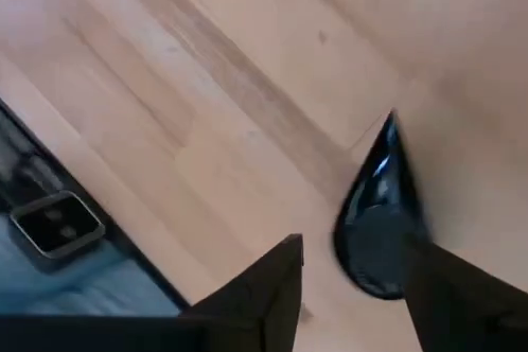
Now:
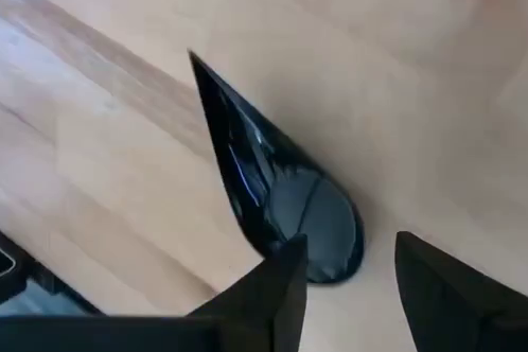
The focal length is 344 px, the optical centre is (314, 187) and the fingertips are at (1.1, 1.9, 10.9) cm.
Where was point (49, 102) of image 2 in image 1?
[190, 113]
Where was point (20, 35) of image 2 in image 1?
[179, 48]
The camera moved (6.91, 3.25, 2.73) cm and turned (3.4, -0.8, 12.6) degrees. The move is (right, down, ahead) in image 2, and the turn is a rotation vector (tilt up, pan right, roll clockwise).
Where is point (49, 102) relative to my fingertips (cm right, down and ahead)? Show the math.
Same point in image 1: (190, 113)
Lens distortion: small
Without the rotation = (190, 113) rotated by (-3.4, 0.8, -12.6) degrees = (186, 162)
Shift in x = 186 − 49 = 137 px
Pixels from centre = 186 − 314 = -128 px
Depth = (focal length × move right − pixels from centre × move ahead) ÷ shift = (344 × 6.91 − (-128) × 2.73) ÷ 137 = (2377.04 − (-349.44)) ÷ 137 = 2726.48 ÷ 137 = 19.9 cm
Right of the camera ≈ -15.5 cm
Down from the camera ≈ -5.0 cm
From the fingertips = (right, down, depth) − fingertips = (-15.5, -5.0, 19.9) − (1.1, 1.9, 10.9) = (-16.6, -6.9, 9.0) cm
Between the fingers? no
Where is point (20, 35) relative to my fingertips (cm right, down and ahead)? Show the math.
Same point in image 1: (179, 48)
Lens distortion: small
Without the rotation = (179, 48) rotated by (-3.4, 0.8, -12.6) degrees = (163, 103)
Shift in x = 163 − 20 = 143 px
Pixels from centre = 163 − 314 = -151 px
Depth = (focal length × move right − pixels from centre × move ahead) ÷ shift = (344 × 6.91 − (-151) × 2.73) ÷ 143 = (2377.04 − (-412.23)) ÷ 143 = 2789.27 ÷ 143 = 19.5 cm
Right of the camera ≈ -16.9 cm
Down from the camera ≈ -8.7 cm
From the fingertips = (right, down, depth) − fingertips = (-16.9, -8.7, 19.5) − (1.1, 1.9, 10.9) = (-18.0, -10.6, 8.6) cm
Between the fingers? no
